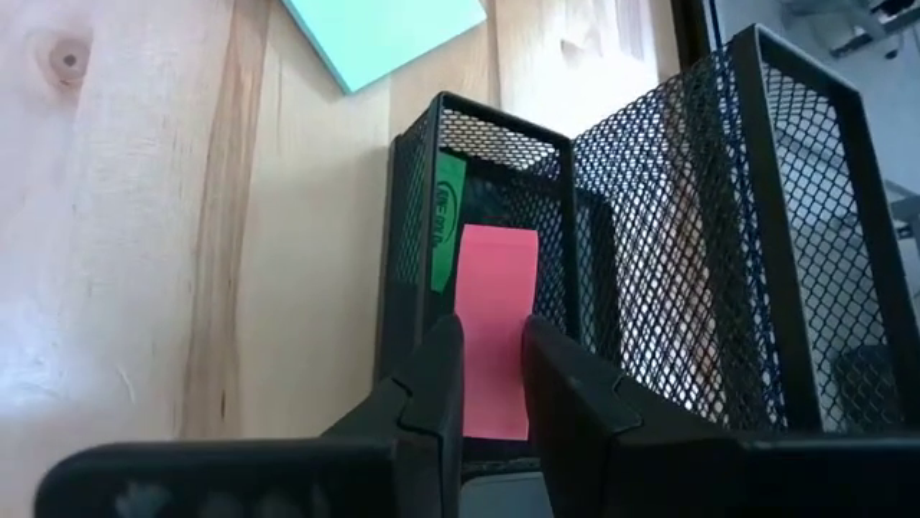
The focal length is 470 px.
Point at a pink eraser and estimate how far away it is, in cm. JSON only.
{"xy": [496, 265], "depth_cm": 10.6}
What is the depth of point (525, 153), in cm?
16.7
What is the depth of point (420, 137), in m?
0.143
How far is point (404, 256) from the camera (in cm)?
14.2
